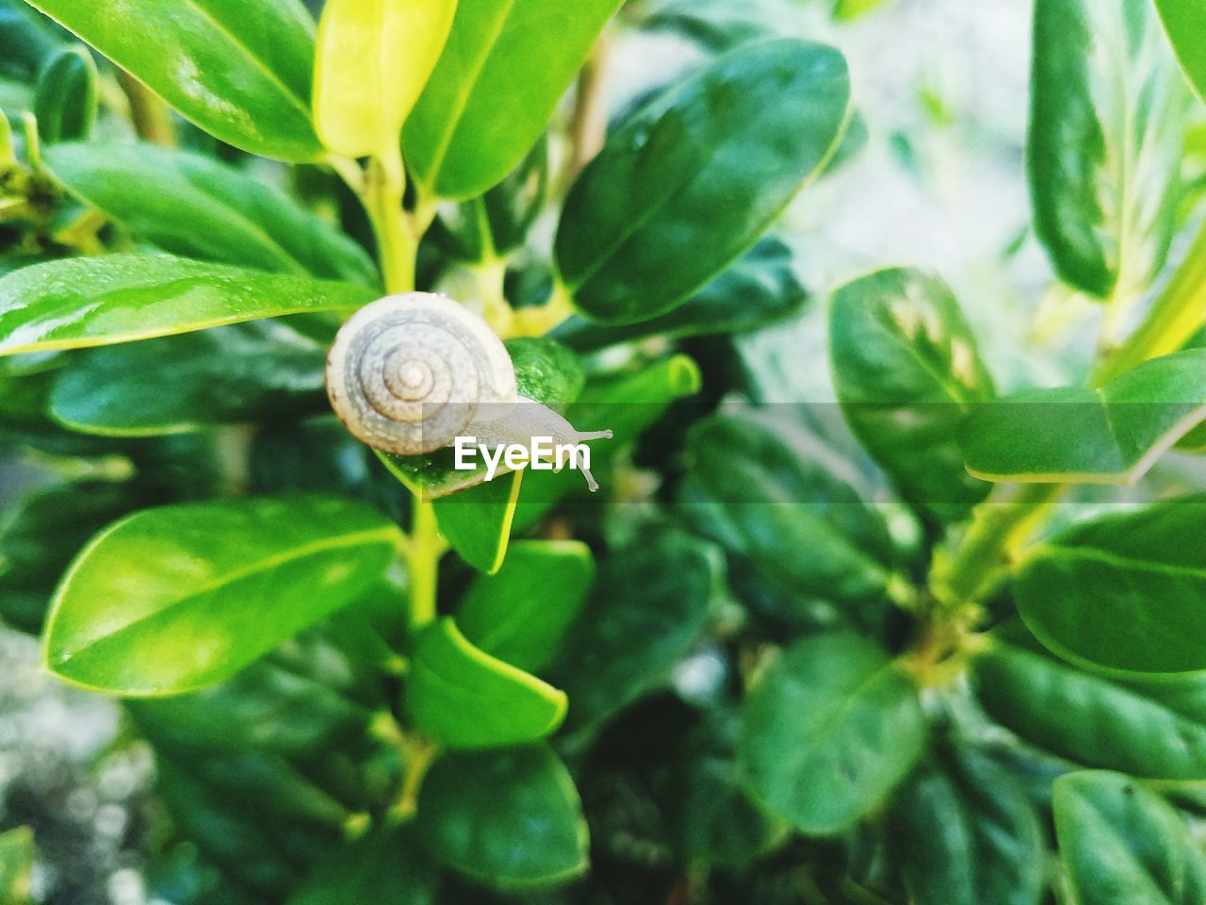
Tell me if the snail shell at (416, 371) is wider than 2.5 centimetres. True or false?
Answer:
False.
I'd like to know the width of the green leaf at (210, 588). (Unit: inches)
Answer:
0.5 inches.
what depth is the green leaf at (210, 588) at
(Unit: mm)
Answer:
92 millimetres.
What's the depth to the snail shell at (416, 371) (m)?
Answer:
0.091 metres.
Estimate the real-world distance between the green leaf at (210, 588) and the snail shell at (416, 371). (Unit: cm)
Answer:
2.4 centimetres.
